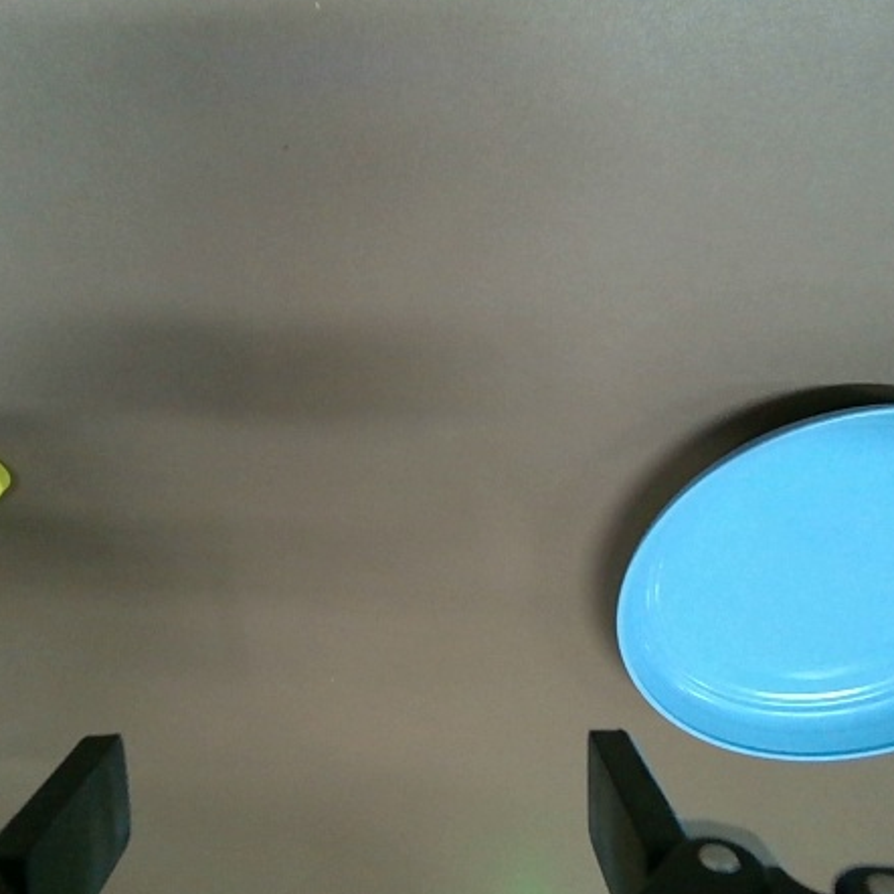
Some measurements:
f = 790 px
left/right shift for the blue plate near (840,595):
Right 209 millimetres
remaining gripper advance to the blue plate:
187 millimetres
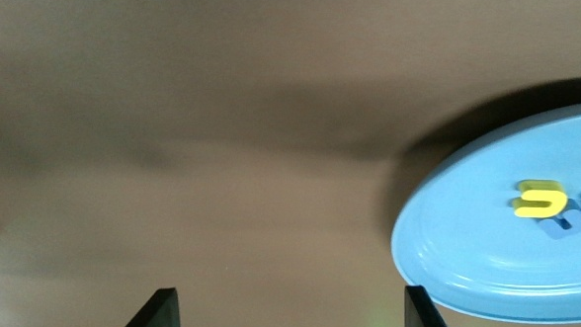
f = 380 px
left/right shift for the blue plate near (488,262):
Right 128 millimetres
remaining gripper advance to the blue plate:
93 millimetres
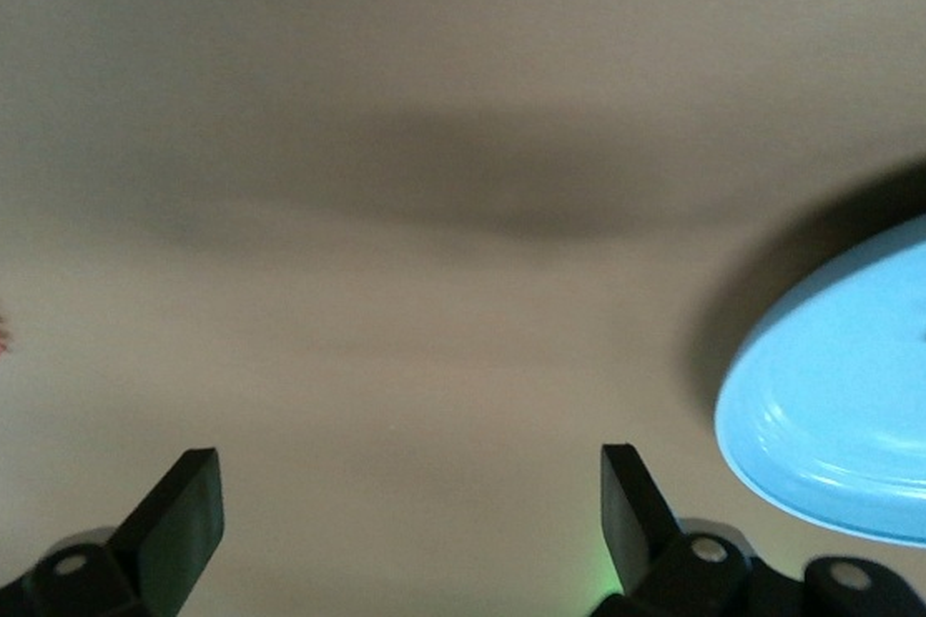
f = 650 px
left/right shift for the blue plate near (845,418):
Right 162 millimetres
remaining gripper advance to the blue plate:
78 millimetres
